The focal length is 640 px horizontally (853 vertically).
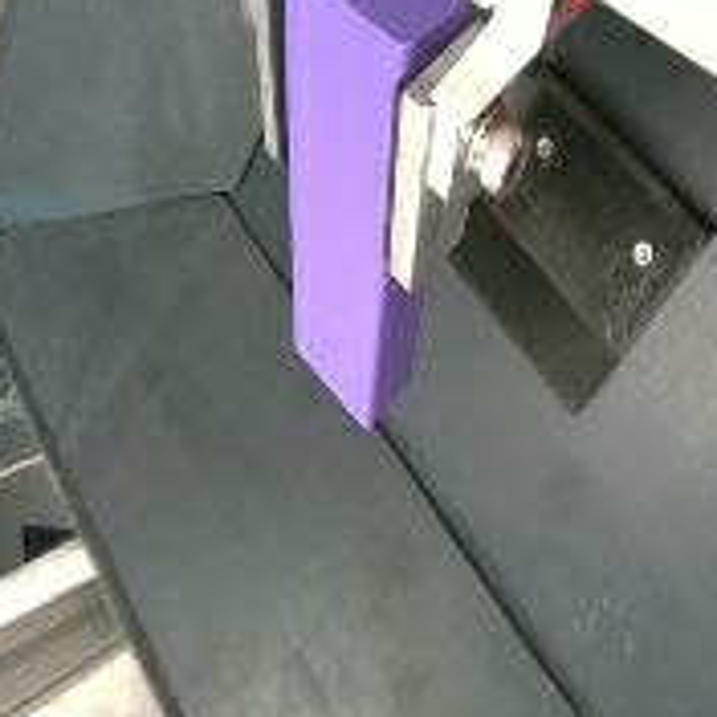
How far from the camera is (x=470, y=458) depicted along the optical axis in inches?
17.97

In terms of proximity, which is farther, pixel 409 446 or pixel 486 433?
pixel 409 446

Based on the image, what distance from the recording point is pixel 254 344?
1.666ft

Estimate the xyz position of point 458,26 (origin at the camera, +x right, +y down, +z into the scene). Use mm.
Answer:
(18, -45, 112)

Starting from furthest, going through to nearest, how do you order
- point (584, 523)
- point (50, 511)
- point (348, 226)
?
point (50, 511) > point (584, 523) > point (348, 226)

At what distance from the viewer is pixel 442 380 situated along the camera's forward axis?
0.46 m

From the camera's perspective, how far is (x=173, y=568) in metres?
0.46

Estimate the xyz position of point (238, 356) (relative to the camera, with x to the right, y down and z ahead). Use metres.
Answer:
(-0.096, -0.002, 0.505)

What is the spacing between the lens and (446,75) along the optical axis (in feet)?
0.34

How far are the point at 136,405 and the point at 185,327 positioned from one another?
60mm

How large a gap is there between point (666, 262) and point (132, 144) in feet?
1.34

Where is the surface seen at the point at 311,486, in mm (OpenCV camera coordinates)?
(-35, 70, 472)

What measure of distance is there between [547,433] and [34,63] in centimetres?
44.2

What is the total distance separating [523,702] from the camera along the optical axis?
429 millimetres

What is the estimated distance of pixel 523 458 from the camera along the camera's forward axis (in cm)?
43.6

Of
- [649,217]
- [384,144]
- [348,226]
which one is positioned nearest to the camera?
[384,144]

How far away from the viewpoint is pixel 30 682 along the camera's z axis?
0.44 m

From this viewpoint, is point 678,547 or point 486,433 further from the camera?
point 486,433

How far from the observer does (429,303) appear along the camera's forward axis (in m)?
0.46

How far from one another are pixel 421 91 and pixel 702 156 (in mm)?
315

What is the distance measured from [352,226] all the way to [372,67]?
0.109 feet

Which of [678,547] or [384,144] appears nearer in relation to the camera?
[384,144]

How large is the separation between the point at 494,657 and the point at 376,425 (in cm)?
14.6
